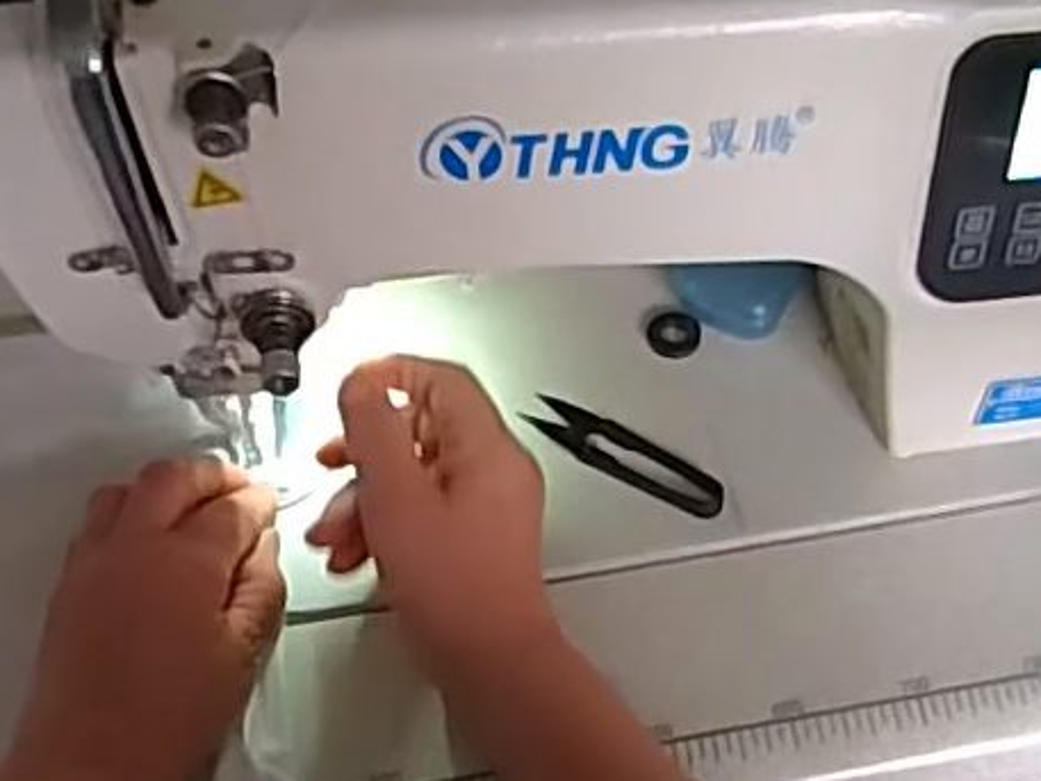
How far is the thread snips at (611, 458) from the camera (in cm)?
56.0
